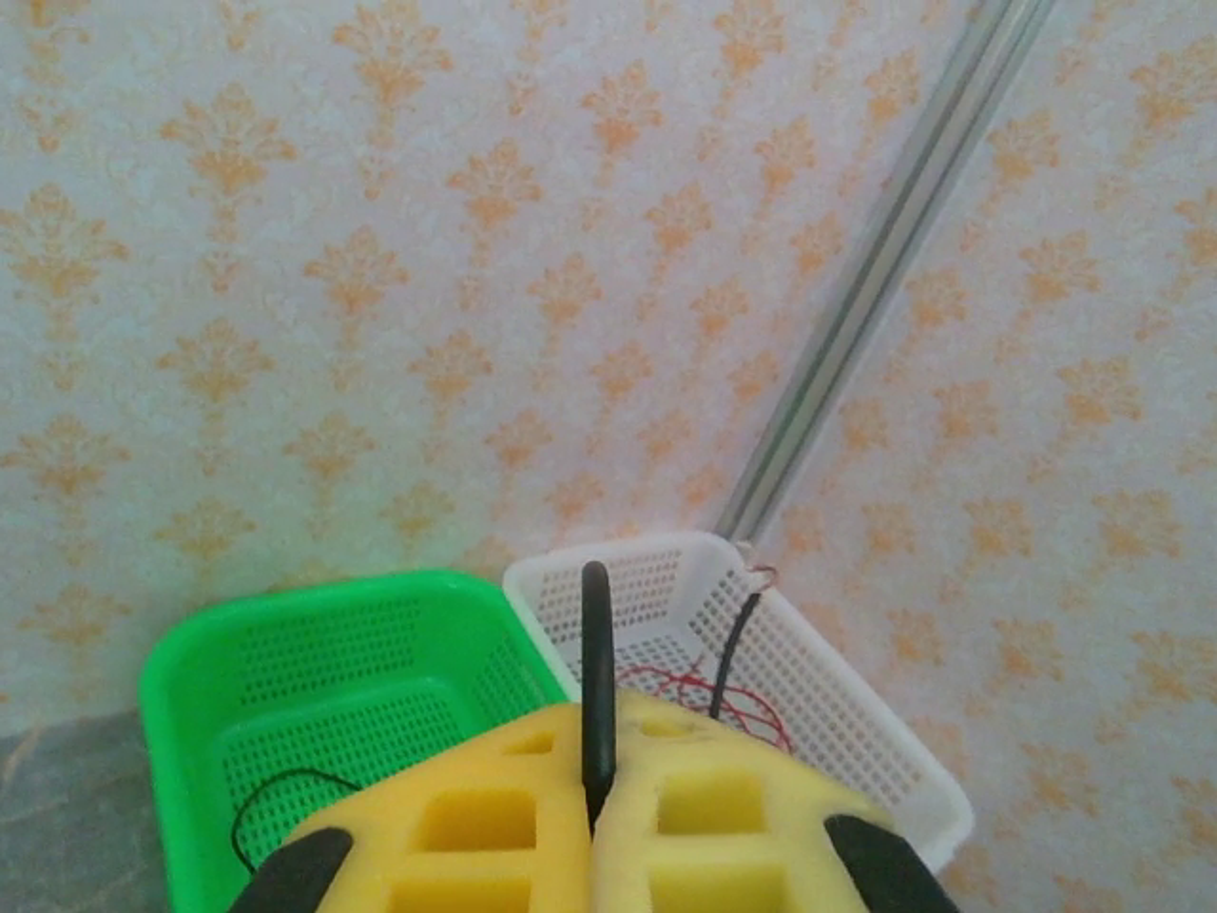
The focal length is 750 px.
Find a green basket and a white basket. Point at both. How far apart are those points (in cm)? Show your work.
Green basket: pixel (356, 679), depth ≈ 59.2 cm
White basket: pixel (681, 584), depth ≈ 76.4 cm
Offset in the image plane ≈ 28.1 cm
Depth offset = 76.4 - 59.2 = 17.2 cm
Distance = √(offset in the image plane² + depth offset²) = √(28.1² + 17.2²) = 32.9 cm
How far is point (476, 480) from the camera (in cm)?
57.6
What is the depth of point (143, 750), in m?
0.512
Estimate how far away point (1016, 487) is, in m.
0.562
